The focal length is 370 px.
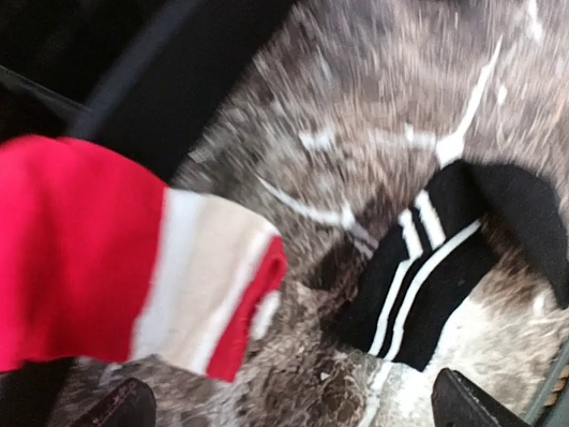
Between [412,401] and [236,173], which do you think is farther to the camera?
[236,173]

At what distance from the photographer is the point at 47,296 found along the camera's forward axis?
0.335 feet

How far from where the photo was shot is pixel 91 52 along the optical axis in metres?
0.180

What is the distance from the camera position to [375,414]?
0.148 metres

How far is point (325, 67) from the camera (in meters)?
0.198

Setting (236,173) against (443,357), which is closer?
(443,357)

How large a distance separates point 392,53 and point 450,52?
3.9 cm

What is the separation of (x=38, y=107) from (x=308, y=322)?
168 millimetres

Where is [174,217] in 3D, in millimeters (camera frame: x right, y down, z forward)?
(-43, 2, 139)

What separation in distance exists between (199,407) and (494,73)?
248mm

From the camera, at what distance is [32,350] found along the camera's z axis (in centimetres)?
9.8

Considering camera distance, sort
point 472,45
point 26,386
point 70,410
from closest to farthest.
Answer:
point 26,386, point 70,410, point 472,45

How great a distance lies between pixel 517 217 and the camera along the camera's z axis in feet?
0.406

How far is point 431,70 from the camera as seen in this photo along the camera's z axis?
193 millimetres

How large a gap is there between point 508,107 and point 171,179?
0.641ft

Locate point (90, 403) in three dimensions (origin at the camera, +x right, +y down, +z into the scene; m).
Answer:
(-0.101, 0.100, 0.156)

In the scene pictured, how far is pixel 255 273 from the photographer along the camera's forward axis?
0.156 meters

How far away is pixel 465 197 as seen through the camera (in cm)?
14.4

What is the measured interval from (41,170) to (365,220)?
0.138 metres

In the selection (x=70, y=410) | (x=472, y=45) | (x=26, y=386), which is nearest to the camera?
(x=26, y=386)

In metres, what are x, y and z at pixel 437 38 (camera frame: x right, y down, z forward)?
(0.097, -0.110, 0.200)

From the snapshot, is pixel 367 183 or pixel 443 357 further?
pixel 367 183
